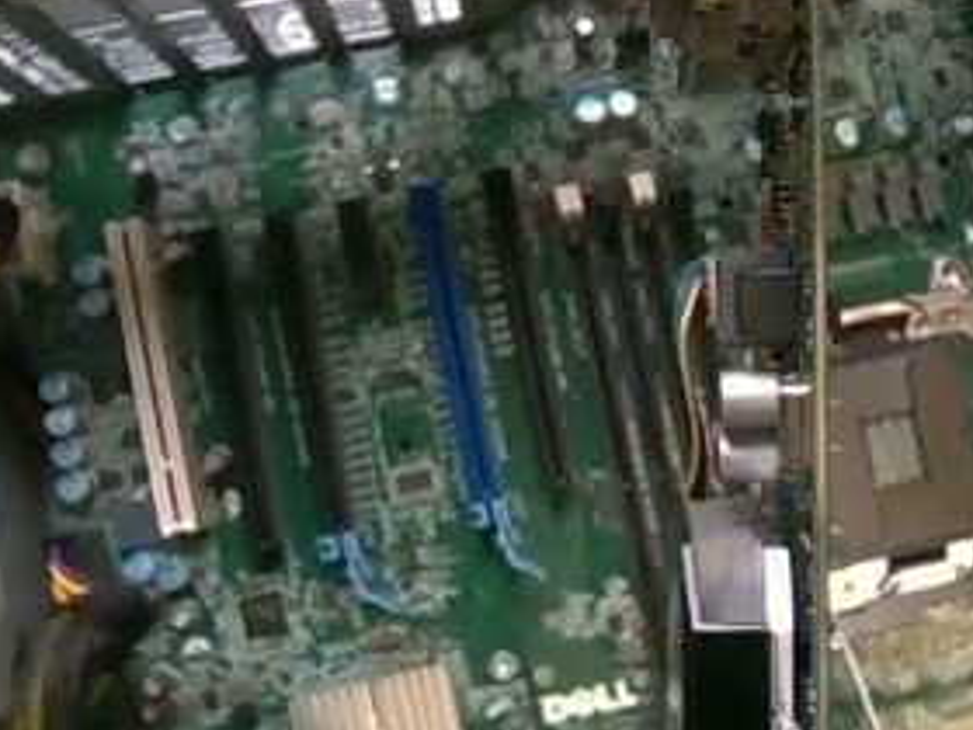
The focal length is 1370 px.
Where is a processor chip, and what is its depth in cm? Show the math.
Location: (915, 495)
Edge pixels: (906, 340), (918, 559)
Apparent span = sqrt((918 - 906)^2 + (559 - 340)^2) = 219 px
Actual span: about 6.2 cm
Depth = focal length * actual span / apparent span = 1370 * 6.2 / 219 = 38.8 cm
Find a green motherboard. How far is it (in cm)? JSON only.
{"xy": [429, 252], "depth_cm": 38.1}
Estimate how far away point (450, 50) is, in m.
0.395
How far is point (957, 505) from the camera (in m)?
0.392
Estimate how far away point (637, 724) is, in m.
0.381
